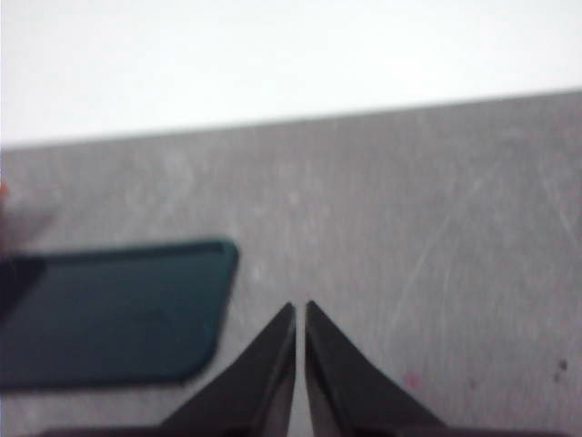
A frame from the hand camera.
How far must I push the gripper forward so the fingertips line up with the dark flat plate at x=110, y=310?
Around 198 millimetres to go.
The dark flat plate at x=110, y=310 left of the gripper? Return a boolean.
True
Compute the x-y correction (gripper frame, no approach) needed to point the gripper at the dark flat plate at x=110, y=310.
It's 162 millimetres to the left and 132 millimetres down in the gripper's frame.
